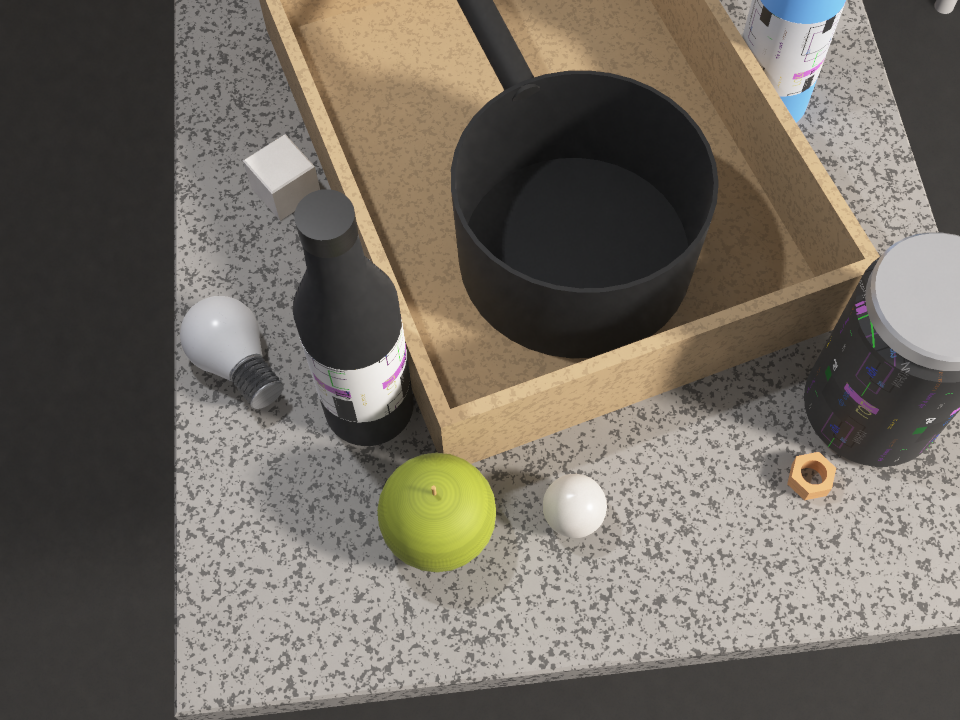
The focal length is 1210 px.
depth to the nut located at (x=817, y=465) (inches): 30
depth to pixel (x=166, y=335) (inches): 62
depth to the bulb located at (x=230, y=347) (inches): 31
